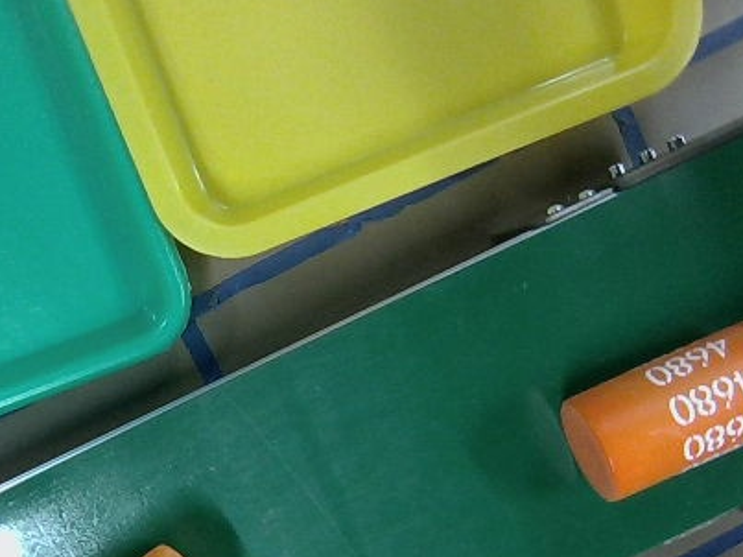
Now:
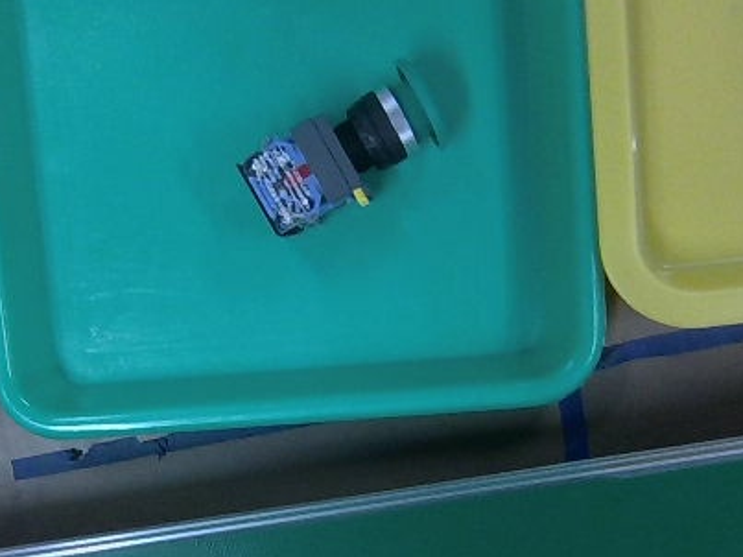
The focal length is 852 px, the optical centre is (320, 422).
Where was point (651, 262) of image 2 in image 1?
[208, 208]
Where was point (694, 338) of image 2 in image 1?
[280, 260]
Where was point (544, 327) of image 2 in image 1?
[147, 286]
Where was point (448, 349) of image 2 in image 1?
[77, 328]
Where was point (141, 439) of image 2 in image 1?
out of view
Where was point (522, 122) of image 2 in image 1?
[71, 118]
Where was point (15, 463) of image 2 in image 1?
out of view
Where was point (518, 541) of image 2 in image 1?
[144, 473]
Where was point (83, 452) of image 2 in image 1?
out of view
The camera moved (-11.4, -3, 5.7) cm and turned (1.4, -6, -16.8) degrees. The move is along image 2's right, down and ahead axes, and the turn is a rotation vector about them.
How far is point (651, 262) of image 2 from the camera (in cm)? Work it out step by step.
Match in image 1: (208, 208)
Lens distortion: small
Without the rotation = (208, 208) rotated by (-1.4, 6, 16.8) degrees = (360, 221)
Parallax in x = 360 - 651 = -291 px
Pixels from centre = 360 - 320 = 40 px
Depth = (focal length × move right - pixels from centre × move ahead) / parallax = (852 × (-11.4) - 40 × 5.7) / (-291) = (-9712.8 - 228) / (-291) = -9940.8 / (-291) = 34.2 cm
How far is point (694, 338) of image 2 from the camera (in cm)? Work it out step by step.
Match in image 1: (280, 260)
Lens distortion: small
Without the rotation = (280, 260) rotated by (-1.4, 6, 16.8) degrees = (414, 289)
Parallax in x = 414 - 694 = -280 px
Pixels from centre = 414 - 320 = 94 px
Depth = (focal length × move right - pixels from centre × move ahead) / parallax = (852 × (-11.4) - 94 × 5.7) / (-280) = (-9712.8 - 535.8) / (-280) = -10248.6 / (-280) = 36.6 cm
